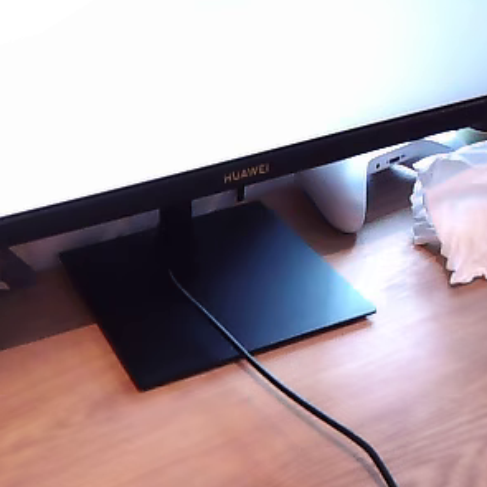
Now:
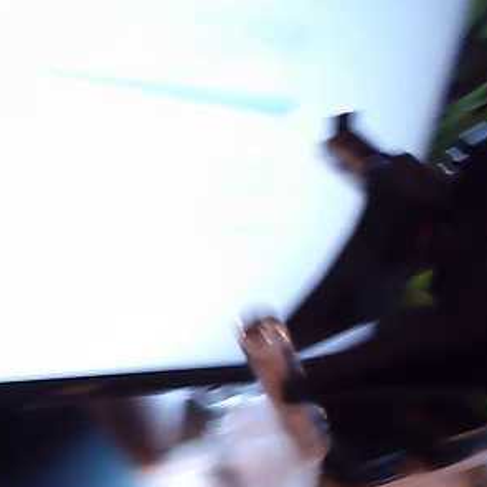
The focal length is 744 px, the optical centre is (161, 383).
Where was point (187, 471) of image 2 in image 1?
[381, 251]
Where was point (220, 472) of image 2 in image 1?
[419, 247]
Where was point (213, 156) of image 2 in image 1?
out of view
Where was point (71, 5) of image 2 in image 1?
out of view
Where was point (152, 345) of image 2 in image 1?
[324, 105]
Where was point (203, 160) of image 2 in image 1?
out of view
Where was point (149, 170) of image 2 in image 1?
out of view
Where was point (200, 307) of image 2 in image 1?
[375, 47]
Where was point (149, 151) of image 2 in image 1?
out of view
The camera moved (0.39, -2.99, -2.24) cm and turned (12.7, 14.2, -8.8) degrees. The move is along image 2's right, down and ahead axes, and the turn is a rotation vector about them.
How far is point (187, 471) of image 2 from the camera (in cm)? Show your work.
Match in image 1: (381, 251)
Lens distortion: small
Without the rotation = (381, 251) rotated by (-12.7, -14.2, 8.8) degrees = (193, 439)
Disparity in y = 439 - 471 = -32 px
Pixels from centre = 439 - 383 = 56 px
Depth = (focal length × move down - pixels from centre × move ahead) / disparity = (744 × (-2.99) - 56 × (-2.24)) / (-32) = (-2224.56 - (-125.44)) / (-32) = -2099.12 / (-32) = 65.6 cm
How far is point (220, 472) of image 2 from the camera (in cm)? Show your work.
Match in image 1: (419, 247)
Lens distortion: small
Without the rotation = (419, 247) rotated by (-12.7, -14.2, 8.8) degrees = (228, 441)
Disparity in y = 441 - 472 = -31 px
Pixels from centre = 441 - 383 = 58 px
Depth = (focal length × move down - pixels from centre × move ahead) / disparity = (744 × (-2.99) - 58 × (-2.24)) / (-31) = (-2224.56 - (-129.92)) / (-31) = -2094.64 / (-31) = 67.6 cm
